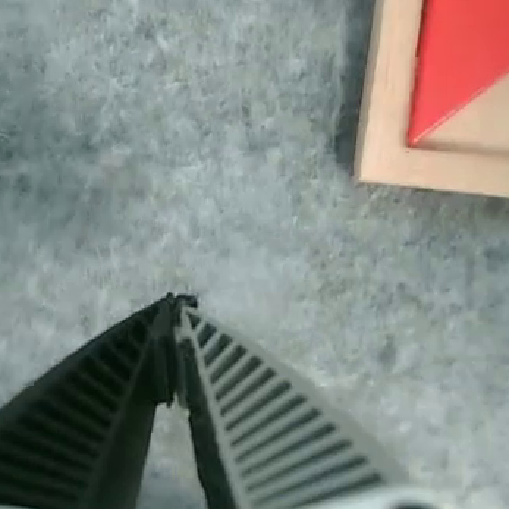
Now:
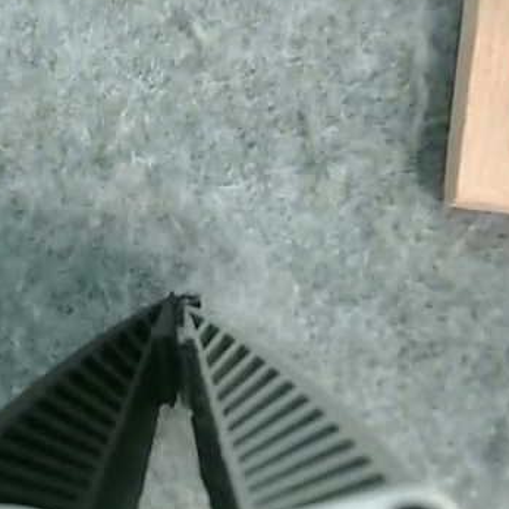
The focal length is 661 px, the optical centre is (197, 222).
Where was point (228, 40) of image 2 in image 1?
[185, 46]
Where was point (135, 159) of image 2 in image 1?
[115, 146]
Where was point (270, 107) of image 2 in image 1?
[221, 102]
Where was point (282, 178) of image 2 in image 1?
[231, 159]
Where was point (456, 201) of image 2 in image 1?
[362, 178]
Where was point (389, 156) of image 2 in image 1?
[313, 140]
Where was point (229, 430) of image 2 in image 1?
on the gripper
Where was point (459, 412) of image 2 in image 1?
[360, 330]
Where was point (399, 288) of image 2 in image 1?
[320, 242]
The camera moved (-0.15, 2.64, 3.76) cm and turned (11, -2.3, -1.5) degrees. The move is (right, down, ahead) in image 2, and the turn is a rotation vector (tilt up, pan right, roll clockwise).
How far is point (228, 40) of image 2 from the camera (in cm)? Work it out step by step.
Match in image 1: (185, 46)
Lens distortion: small
Without the rotation = (185, 46) rotated by (-11, 2.3, 1.5) degrees = (214, 177)
Parallax in y = 177 - 40 = 137 px
Pixels from centre = 177 - 222 = -45 px
Depth = (focal length * move down - pixels from centre * move ahead) / parallax = (661 * 2.64 - (-45) * 3.76) / 137 = (1745.04 - (-169.2)) / 137 = 1914.24 / 137 = 14.0 cm
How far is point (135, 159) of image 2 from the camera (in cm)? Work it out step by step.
Match in image 1: (115, 146)
Lens distortion: small
Without the rotation = (115, 146) rotated by (-11, 2.3, 1.5) degrees = (143, 272)
Parallax in y = 272 - 159 = 113 px
Pixels from centre = 272 - 222 = 50 px
Depth = (focal length * move down - pixels from centre * move ahead) / parallax = (661 * 2.64 - 50 * 3.76) / 113 = (1745.04 - 188) / 113 = 1557.04 / 113 = 13.8 cm
